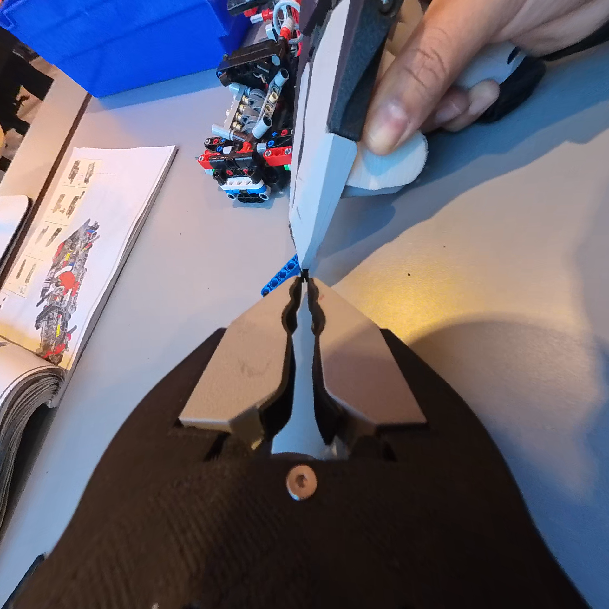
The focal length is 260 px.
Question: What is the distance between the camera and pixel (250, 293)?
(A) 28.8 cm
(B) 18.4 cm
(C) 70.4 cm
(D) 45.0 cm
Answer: (B) 18.4 cm

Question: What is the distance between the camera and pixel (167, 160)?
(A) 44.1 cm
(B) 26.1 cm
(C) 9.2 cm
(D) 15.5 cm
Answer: (B) 26.1 cm

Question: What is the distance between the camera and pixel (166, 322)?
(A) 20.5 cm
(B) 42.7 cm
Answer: (A) 20.5 cm

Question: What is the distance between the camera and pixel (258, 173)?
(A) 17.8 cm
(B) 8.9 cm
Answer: (A) 17.8 cm

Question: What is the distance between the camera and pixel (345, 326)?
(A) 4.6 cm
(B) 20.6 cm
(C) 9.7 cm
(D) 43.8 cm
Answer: (C) 9.7 cm

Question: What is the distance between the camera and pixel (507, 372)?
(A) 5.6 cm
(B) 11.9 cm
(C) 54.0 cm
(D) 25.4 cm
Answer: (B) 11.9 cm

